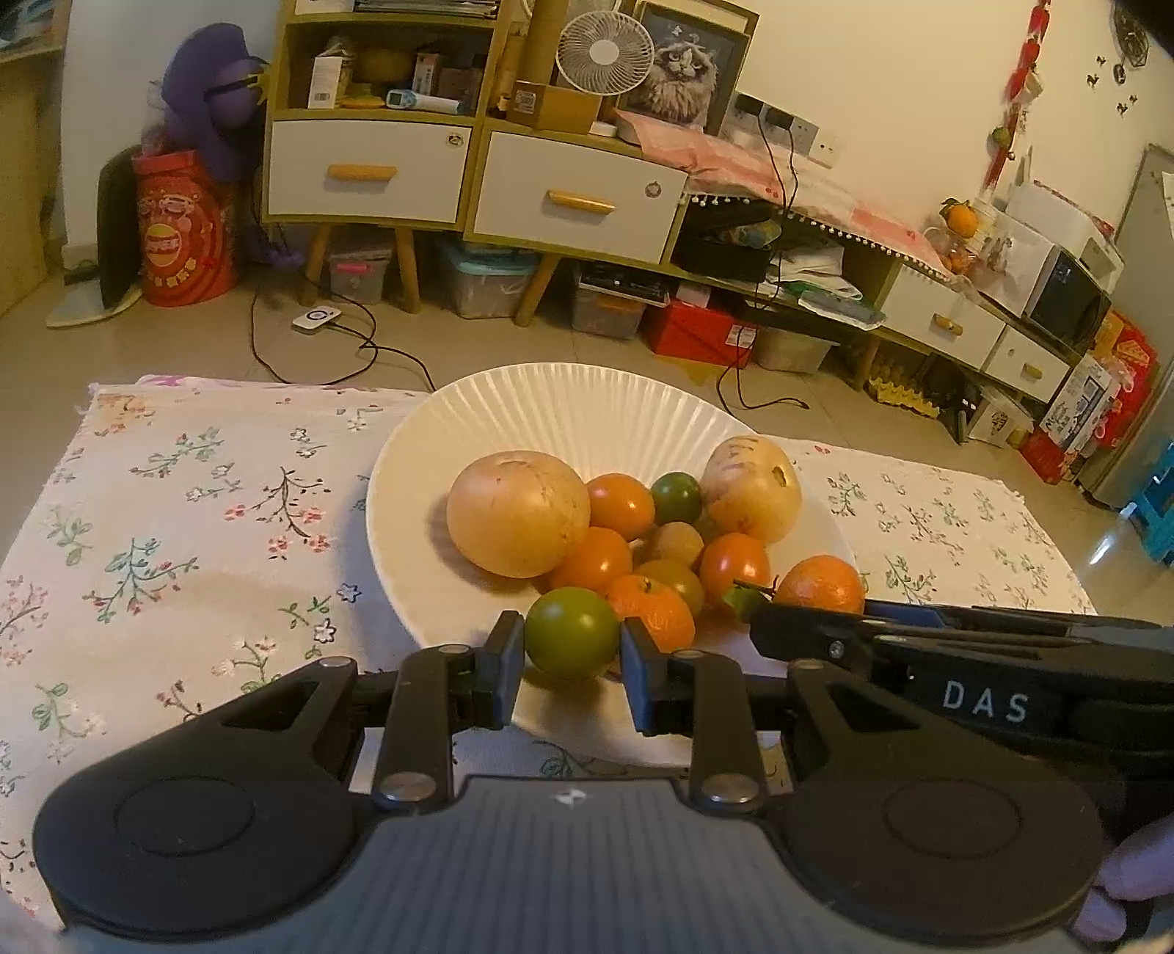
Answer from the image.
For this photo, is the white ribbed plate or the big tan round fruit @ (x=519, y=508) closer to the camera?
The big tan round fruit, it seems.
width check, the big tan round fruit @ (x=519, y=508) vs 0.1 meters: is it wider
no
